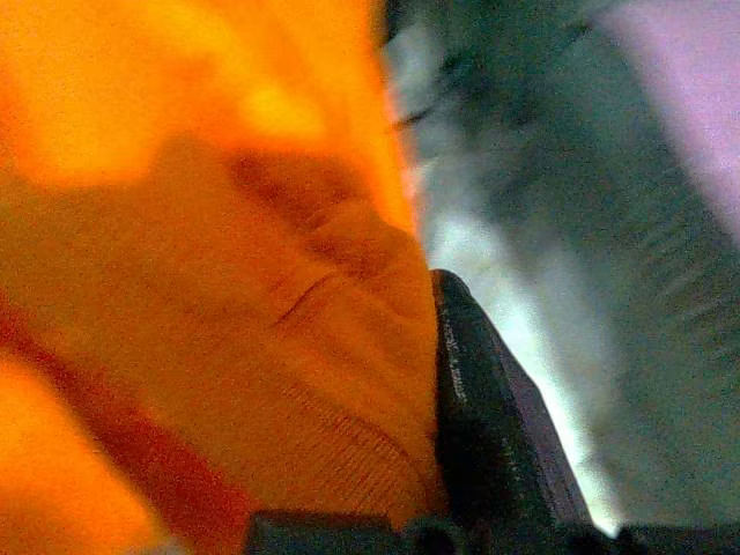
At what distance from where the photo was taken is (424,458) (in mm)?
60

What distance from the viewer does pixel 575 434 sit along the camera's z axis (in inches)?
26.93

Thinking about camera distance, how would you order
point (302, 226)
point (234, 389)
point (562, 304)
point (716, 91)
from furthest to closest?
1. point (562, 304)
2. point (716, 91)
3. point (302, 226)
4. point (234, 389)

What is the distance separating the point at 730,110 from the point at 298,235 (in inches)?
19.51

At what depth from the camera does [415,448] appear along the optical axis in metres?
0.060

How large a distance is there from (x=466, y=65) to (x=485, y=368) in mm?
1107

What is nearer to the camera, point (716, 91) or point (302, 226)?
point (302, 226)

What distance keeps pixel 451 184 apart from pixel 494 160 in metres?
0.116

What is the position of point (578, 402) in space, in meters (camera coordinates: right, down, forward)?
(0.318, 0.192, 0.709)

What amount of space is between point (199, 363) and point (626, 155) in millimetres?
539

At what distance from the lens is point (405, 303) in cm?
7.2

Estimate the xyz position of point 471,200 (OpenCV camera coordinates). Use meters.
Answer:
(0.207, -0.153, 0.948)

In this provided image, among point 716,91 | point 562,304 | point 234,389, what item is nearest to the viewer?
point 234,389

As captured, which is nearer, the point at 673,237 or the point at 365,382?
the point at 365,382

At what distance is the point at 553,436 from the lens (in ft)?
0.240

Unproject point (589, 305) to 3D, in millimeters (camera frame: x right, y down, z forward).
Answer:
(370, 49, 785)

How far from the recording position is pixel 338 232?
8.4cm

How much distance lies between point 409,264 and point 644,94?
1.614 feet

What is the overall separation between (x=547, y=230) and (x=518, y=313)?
0.628ft

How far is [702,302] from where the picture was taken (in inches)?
17.23

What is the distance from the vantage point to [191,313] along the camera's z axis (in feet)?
0.212

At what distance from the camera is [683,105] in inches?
16.64

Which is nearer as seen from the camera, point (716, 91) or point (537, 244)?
point (716, 91)
